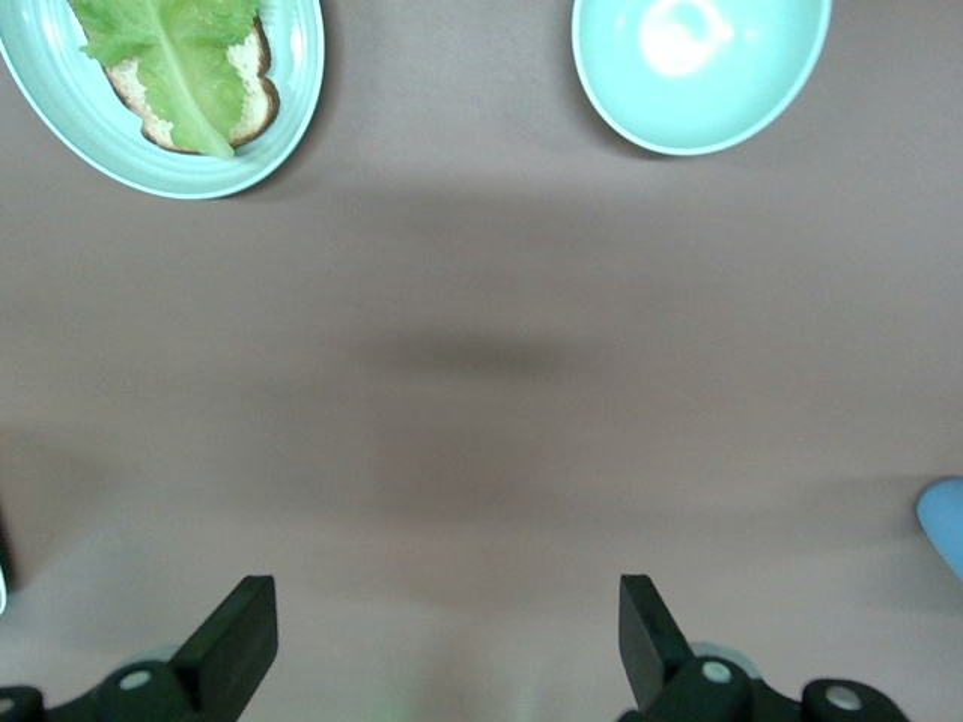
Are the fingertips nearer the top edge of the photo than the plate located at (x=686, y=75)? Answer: no
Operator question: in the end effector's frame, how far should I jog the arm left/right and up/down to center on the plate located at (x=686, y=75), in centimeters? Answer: right by 13.4 / up by 22.4
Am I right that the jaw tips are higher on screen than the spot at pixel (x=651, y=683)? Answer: yes
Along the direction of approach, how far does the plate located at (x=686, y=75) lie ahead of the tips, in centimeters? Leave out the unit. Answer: 21.3
